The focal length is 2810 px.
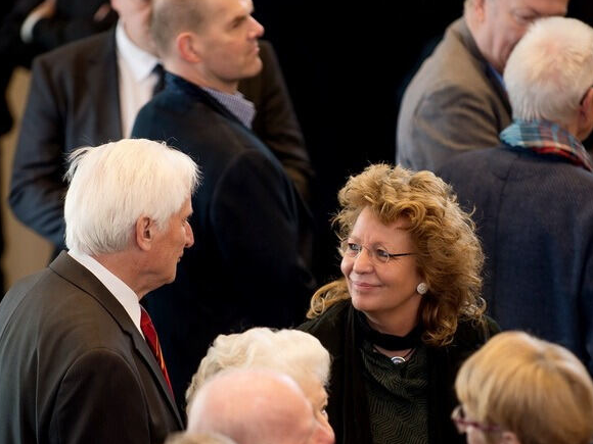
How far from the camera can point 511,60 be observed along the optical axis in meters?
8.52

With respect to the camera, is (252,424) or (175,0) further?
(175,0)

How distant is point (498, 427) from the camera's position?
5.51 meters

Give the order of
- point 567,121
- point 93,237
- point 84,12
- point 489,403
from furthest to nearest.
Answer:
1. point 84,12
2. point 567,121
3. point 93,237
4. point 489,403

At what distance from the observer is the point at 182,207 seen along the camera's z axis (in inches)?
272

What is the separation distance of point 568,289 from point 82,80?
9.34 feet

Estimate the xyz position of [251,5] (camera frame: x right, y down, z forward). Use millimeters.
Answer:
(-151, -720, 9350)

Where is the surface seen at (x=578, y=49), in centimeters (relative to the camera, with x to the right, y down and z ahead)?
(84, -51, 839)

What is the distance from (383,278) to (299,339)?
59cm

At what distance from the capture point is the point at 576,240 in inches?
315

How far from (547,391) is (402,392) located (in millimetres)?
1648

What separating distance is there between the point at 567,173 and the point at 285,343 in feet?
6.08

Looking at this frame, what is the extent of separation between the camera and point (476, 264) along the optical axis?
7.39 meters

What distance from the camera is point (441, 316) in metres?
7.25

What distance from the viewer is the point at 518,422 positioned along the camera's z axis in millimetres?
5458

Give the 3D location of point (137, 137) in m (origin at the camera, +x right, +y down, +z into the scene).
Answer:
(-0.51, -0.27, 8.94)

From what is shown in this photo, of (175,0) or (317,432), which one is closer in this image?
(317,432)

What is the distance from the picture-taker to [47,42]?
1163cm

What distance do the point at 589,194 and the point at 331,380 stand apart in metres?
1.23

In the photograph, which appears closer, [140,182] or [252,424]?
[252,424]

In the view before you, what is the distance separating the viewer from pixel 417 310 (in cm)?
729

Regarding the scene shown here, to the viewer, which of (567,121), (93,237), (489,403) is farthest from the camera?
(567,121)

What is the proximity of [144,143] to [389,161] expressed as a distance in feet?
18.0
